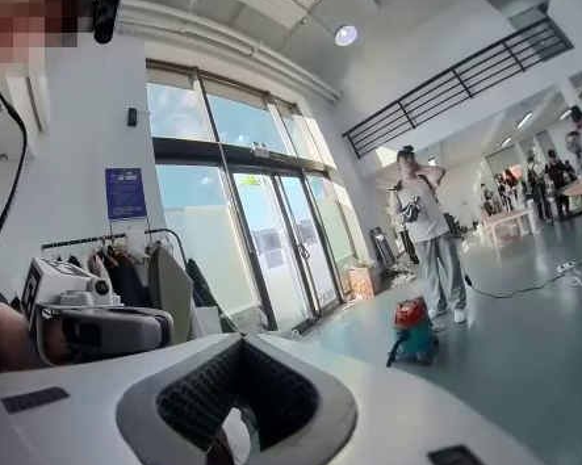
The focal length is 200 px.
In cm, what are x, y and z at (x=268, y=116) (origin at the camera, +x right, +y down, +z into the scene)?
(-37.0, -234.5, 369.6)

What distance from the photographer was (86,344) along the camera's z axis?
11.7 centimetres

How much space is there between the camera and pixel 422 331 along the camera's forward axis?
4.482 ft

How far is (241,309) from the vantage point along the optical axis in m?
2.065

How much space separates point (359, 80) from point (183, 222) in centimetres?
558.1

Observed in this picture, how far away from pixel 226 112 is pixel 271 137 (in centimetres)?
93.4

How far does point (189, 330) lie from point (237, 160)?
2255 mm

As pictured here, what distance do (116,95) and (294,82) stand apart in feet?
12.845

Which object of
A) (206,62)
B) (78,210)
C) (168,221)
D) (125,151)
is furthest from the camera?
(206,62)

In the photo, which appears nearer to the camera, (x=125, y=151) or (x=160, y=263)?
(x=160, y=263)

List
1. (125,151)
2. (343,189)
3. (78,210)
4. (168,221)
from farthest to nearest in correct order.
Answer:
(343,189) > (168,221) > (125,151) > (78,210)

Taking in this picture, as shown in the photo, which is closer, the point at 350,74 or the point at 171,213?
the point at 171,213

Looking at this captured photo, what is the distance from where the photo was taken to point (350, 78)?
4.656 meters

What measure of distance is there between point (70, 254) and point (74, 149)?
988 millimetres

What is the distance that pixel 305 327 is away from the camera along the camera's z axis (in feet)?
8.533

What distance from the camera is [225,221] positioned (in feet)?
7.382

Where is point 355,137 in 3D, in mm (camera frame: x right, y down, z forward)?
(1729, -2443, 4963)

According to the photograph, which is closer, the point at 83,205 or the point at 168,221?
the point at 83,205

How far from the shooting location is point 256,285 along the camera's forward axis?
7.360ft

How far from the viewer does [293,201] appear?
3.269m

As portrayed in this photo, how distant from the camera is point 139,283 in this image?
83.6 cm

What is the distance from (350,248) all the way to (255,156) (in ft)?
8.567

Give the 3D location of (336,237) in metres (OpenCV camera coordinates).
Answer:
(0.892, 0.085, 3.901)
